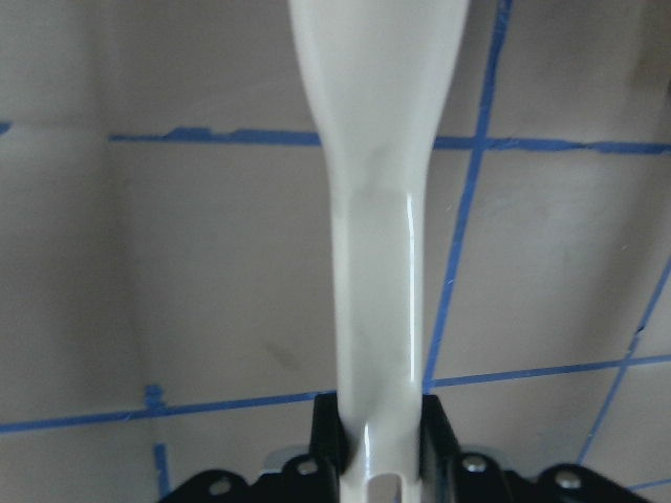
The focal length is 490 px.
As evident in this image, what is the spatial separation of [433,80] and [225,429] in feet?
1.295

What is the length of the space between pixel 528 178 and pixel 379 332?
0.299 m

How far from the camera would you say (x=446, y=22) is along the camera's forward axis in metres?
0.103

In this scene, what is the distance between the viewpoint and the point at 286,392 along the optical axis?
1.396ft

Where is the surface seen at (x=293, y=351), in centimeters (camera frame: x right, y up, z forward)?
(-3.8, -8.2, 40.6)

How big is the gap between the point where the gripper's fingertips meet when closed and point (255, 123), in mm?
216

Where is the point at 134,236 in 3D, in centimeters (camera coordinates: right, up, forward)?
(-13.6, 1.1, 32.6)

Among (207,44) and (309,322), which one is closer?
(207,44)

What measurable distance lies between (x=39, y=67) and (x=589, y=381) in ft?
1.848

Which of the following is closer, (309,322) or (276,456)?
(309,322)

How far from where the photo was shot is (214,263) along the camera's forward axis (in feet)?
1.147

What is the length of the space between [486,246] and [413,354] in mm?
292

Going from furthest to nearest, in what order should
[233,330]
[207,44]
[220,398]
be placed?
[220,398] > [233,330] > [207,44]

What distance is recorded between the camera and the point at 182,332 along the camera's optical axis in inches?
14.58

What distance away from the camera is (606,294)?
467 mm

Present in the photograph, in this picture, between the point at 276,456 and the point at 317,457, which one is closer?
the point at 317,457

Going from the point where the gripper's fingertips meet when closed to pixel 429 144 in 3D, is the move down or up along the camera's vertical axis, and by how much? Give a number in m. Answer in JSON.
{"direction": "up", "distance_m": 0.083}

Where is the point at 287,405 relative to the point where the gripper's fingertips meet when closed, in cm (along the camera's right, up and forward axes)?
(-5.8, -7.8, 27.3)

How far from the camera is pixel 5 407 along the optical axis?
36.4 centimetres

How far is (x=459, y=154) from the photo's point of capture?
1.169ft

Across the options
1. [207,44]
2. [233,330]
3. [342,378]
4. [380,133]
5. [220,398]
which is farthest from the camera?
[220,398]

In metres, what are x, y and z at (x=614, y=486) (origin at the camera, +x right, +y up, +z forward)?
(0.059, -0.050, 0.103)

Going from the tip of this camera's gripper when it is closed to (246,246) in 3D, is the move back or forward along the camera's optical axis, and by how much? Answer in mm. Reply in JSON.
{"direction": "forward", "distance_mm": 189}

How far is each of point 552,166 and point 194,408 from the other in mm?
351

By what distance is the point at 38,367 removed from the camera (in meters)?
0.355

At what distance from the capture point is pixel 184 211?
326mm

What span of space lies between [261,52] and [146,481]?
378 mm
